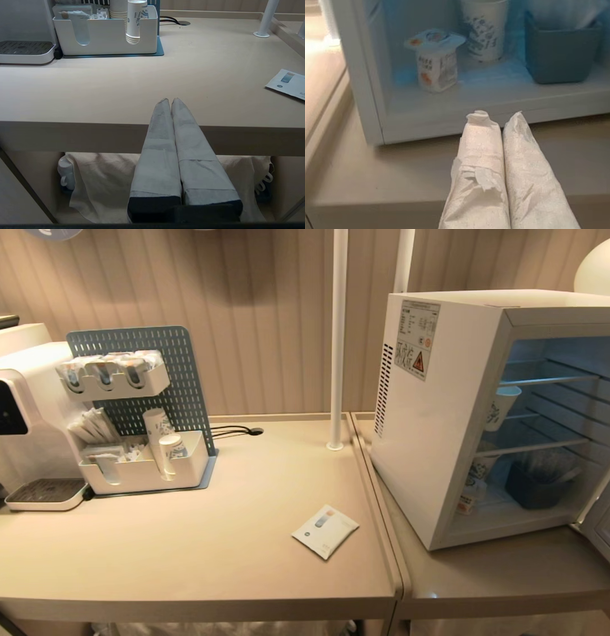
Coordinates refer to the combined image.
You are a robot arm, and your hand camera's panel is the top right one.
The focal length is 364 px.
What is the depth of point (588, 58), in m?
0.46
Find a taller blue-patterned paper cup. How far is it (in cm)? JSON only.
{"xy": [484, 22], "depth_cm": 50.3}
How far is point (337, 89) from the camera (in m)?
0.56
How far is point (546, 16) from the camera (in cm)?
45.2
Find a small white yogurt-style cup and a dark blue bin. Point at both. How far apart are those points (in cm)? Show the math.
Small white yogurt-style cup: at (435, 60), depth ~ 44.8 cm
Dark blue bin: at (560, 47), depth ~ 44.5 cm
Difference across the image ~ 15.5 cm
Depth difference = 44.8 - 44.5 = 0.3 cm
Total distance = sqrt(difference across the image**2 + depth difference**2) = sqrt(15.5**2 + 0.3**2) = 15.5 cm
